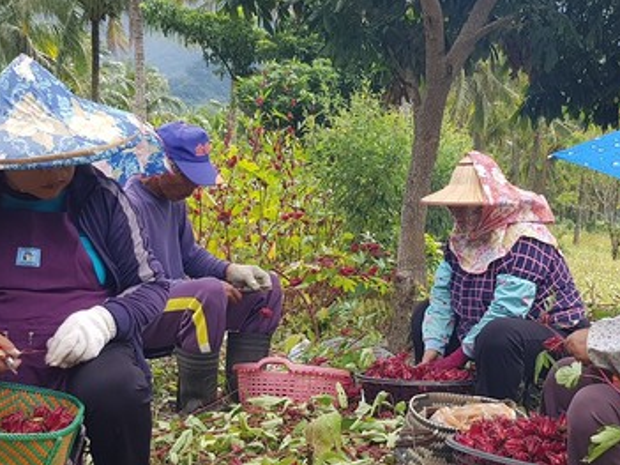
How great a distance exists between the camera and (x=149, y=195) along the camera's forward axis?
359 cm

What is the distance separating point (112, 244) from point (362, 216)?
16.8 feet

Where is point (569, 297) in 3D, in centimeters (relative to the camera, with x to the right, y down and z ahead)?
(101, 25, 354)

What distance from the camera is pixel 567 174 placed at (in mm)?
31883

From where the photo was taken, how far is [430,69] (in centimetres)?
473

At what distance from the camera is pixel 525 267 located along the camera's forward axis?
11.4 ft

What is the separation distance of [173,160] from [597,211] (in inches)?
1326

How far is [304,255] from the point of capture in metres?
5.48

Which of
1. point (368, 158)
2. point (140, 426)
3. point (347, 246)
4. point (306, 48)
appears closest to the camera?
point (140, 426)

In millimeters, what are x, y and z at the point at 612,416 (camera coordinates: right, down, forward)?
(742, 452, 2235)

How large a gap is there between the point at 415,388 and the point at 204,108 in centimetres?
3162

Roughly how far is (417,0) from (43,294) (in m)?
3.18

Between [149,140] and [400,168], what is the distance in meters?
4.96

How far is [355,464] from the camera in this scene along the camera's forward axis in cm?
277

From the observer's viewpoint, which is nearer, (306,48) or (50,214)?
(50,214)

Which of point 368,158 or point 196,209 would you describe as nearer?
point 196,209

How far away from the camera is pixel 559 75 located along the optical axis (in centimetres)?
518

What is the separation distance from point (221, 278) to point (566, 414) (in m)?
1.73

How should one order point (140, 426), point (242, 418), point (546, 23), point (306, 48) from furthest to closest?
1. point (306, 48)
2. point (546, 23)
3. point (242, 418)
4. point (140, 426)

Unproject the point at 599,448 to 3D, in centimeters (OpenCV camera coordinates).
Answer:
(70, 52, 219)

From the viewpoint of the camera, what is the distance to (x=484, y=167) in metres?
3.63

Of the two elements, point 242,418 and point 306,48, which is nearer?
point 242,418

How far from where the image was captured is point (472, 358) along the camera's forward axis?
138 inches
